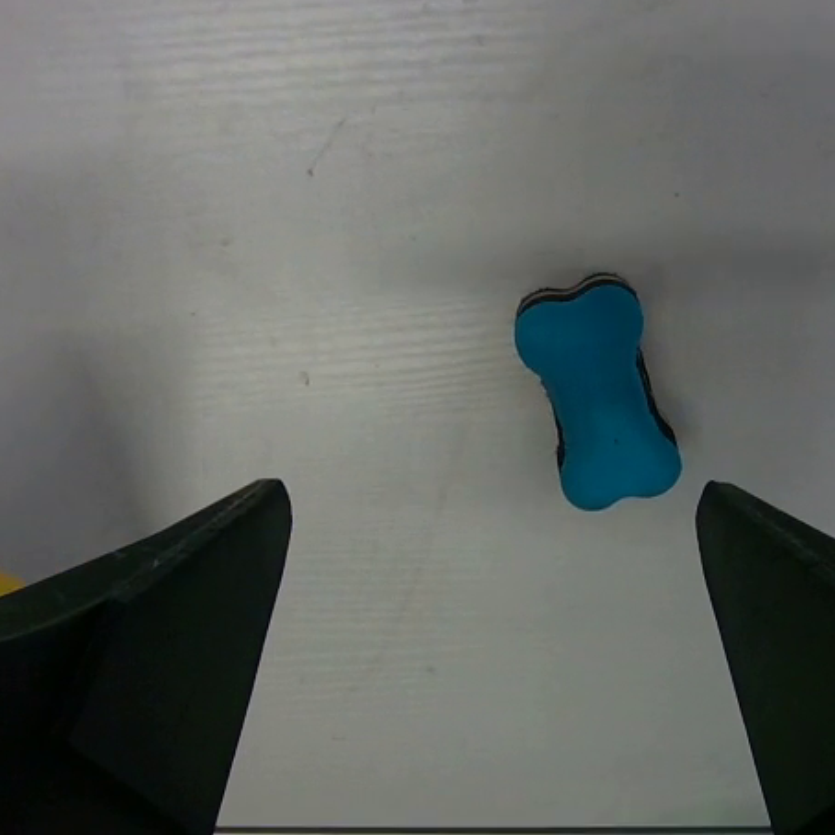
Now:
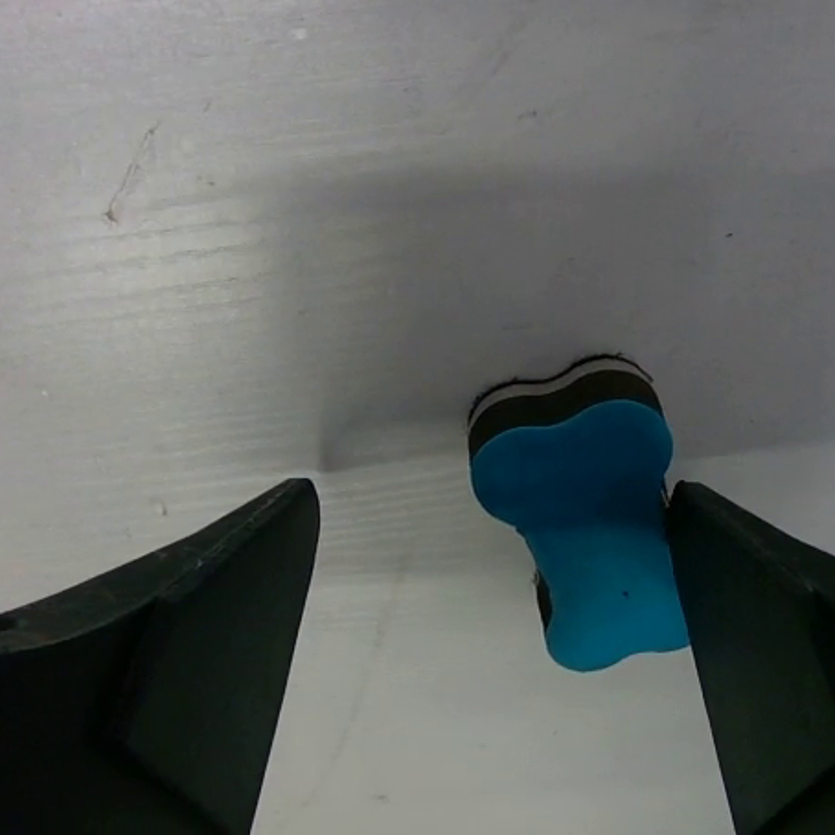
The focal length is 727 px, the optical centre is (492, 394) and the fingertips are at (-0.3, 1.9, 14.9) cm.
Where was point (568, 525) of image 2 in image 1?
[576, 378]
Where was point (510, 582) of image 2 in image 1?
[539, 455]
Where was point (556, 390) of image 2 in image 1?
[572, 292]
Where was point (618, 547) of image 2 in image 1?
[611, 399]
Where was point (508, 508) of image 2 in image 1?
[538, 360]
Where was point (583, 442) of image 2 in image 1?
[587, 314]
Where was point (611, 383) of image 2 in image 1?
[605, 281]
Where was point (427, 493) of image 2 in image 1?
[482, 371]
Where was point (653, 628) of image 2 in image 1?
[638, 475]
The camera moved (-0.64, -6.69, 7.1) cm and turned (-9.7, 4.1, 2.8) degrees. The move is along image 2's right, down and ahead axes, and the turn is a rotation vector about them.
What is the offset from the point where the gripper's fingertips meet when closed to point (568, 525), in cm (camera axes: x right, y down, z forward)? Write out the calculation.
In image 1: (576, 378)
Lens distortion: small
With the camera's turn undone = (576, 378) rotated by (9.7, -4.1, -2.8) degrees = (521, 251)
Disparity in y = 251 - 525 = -274 px
Pixels from centre = 251 - 394 = -143 px
Depth = (focal length × move down - pixels from centre × move ahead) / disparity = (727 × (-6.69) - (-143) × 7.1) / (-274) = (-4863.63 - (-1015.3)) / (-274) = -3848.33 / (-274) = 14.0 cm
Right of the camera = (x - centre x) × depth / focal length = (568 - 492) × 14.0 / 727 = 1.5 cm
Down from the camera = (y - centre y) × depth / focal length = (525 - 394) × 14.0 / 727 = 2.5 cm
From the fingertips = (right, down, depth) - fingertips = (1.5, 2.5, 14.0) - (-0.3, 1.9, 14.9) = (1.8, 0.6, -0.9) cm
Would the fingertips close on that exact spot? yes
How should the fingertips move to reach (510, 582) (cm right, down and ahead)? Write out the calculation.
In image 1: (539, 455)
Lens distortion: small
With the camera's turn undone = (539, 455) rotated by (9.7, -4.1, -2.8) degrees = (487, 331)
Disparity in y = 331 - 582 = -251 px
Pixels from centre = 331 - 394 = -63 px
Depth = (focal length × move down - pixels from centre × move ahead) / disparity = (727 × (-6.69) - (-63) × 7.1) / (-251) = (-4863.63 - (-447.3)) / (-251) = -4416.33 / (-251) = 17.6 cm
Right of the camera = (x - centre x) × depth / focal length = (510 - 492) × 17.6 / 727 = 0.4 cm
Down from the camera = (y - centre y) × depth / focal length = (582 - 394) × 17.6 / 727 = 4.6 cm
From the fingertips = (right, down, depth) - fingertips = (0.4, 4.6, 17.6) - (-0.3, 1.9, 14.9) = (0.7, 2.7, 2.7) cm
Would the fingertips close on that exact spot? no
